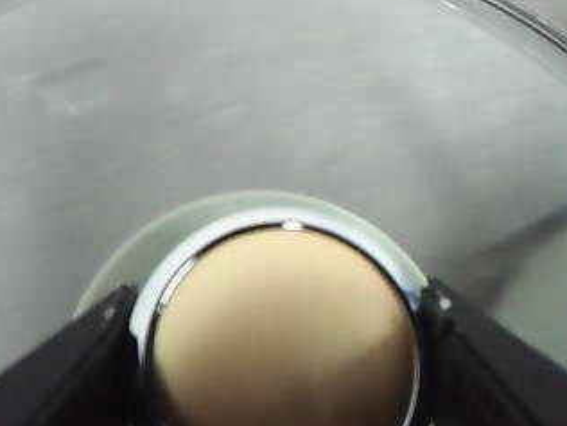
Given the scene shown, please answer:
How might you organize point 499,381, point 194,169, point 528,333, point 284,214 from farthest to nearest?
1. point 194,169
2. point 528,333
3. point 284,214
4. point 499,381

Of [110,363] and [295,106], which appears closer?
[110,363]

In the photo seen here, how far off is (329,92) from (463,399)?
372 millimetres

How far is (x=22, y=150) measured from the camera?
0.442 m

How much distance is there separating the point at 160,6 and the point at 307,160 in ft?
0.402

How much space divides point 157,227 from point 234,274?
0.044 metres

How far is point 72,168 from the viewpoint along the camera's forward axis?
1.464 feet

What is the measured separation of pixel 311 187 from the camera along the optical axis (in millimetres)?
467

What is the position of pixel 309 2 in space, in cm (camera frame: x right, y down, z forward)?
(1.5, -12.4, 47.2)

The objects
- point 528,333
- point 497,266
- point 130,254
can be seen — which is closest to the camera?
point 130,254

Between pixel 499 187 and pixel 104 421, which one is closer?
pixel 104 421

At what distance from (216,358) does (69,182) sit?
0.344m

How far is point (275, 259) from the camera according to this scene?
0.122m

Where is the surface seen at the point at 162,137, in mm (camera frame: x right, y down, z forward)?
(-69, -43, 462)

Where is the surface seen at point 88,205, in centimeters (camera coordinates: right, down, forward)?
(-10.5, -0.4, 44.1)

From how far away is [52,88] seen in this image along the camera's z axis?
448 mm

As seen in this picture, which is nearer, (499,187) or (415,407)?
(415,407)

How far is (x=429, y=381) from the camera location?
4.79 inches

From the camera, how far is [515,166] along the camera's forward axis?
0.452m

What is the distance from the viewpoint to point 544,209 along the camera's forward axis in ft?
1.440

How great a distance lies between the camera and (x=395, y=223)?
456 mm

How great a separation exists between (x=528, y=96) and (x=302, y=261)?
371mm

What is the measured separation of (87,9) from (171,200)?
0.116 m
